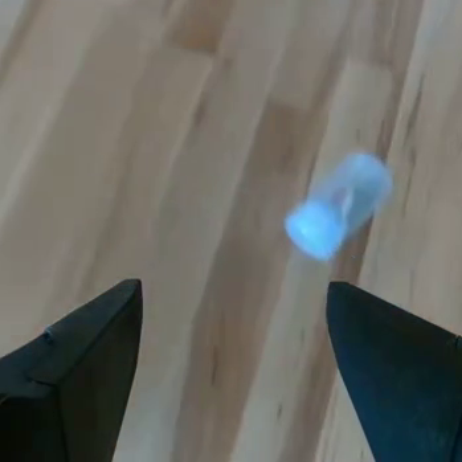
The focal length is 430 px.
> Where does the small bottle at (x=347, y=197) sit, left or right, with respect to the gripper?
Easy: right.
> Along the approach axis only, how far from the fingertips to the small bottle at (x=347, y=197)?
Roughly 0.141 m ahead of the tips.
